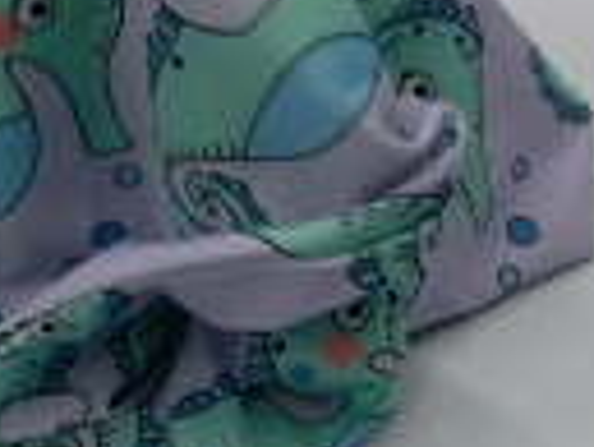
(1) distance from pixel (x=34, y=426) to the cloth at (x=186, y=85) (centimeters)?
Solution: approx 9.0cm
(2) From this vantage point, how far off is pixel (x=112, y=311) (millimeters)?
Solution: Close to 209mm.
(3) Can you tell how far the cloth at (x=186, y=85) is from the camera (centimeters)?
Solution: It's 18.5cm away.
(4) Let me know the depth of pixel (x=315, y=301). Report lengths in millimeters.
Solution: Its depth is about 191mm.
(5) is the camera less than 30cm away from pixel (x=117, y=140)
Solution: Yes.
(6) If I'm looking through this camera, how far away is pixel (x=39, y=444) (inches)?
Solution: It's roughly 9.0in from the lens.
